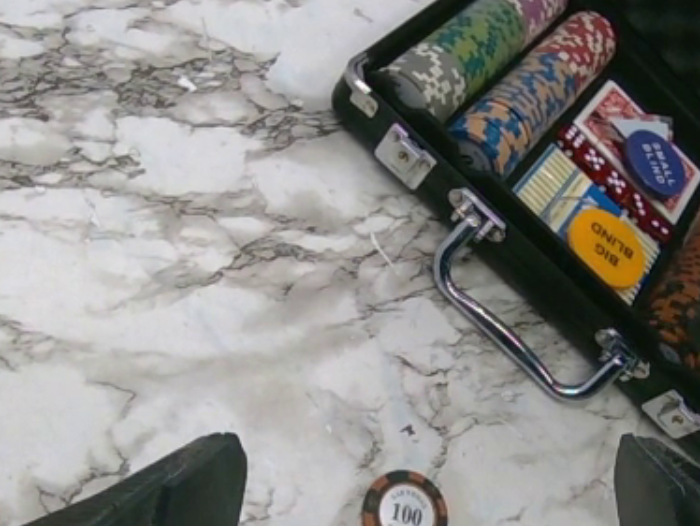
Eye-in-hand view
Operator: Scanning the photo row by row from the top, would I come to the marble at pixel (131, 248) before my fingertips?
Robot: Yes
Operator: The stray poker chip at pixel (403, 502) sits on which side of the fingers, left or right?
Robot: Left
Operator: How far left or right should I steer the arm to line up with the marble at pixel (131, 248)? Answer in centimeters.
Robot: Left by 13.0 cm
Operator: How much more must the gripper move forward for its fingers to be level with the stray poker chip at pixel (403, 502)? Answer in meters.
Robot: 0.076 m
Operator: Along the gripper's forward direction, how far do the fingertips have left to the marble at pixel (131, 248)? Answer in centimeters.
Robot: 14.9 cm
